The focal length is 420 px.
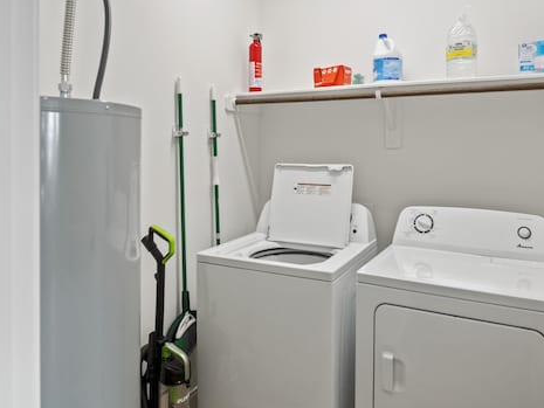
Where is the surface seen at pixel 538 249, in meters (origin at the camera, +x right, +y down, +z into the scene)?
(1.17, 0.20, 1.78)

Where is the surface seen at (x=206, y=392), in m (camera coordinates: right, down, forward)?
(-0.30, 0.86, 2.00)

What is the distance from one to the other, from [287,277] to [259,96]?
1077 millimetres

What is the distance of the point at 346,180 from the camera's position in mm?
2216

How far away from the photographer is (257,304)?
1811 mm

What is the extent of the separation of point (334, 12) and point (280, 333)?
5.86ft

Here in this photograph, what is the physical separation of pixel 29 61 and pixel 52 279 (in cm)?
59

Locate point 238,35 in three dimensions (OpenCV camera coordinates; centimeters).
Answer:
(-19, -98, 247)

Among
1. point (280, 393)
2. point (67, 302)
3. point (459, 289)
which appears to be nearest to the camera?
point (67, 302)

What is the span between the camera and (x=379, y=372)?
1.63 m

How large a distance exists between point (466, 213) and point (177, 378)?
1449 millimetres

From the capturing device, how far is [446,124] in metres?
2.13

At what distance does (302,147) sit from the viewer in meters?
2.55

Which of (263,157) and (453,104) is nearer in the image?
(453,104)

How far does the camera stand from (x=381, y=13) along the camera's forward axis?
225cm

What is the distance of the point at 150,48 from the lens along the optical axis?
6.29ft

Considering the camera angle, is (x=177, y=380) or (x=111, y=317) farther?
(x=177, y=380)

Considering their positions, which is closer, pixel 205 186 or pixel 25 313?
pixel 25 313

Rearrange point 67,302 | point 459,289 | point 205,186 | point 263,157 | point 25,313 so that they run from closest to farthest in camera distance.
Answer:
point 25,313 < point 67,302 < point 459,289 < point 205,186 < point 263,157

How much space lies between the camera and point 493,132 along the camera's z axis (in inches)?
79.4

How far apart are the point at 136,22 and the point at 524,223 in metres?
1.92

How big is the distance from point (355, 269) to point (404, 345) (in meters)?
0.43

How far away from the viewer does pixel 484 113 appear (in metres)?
2.03
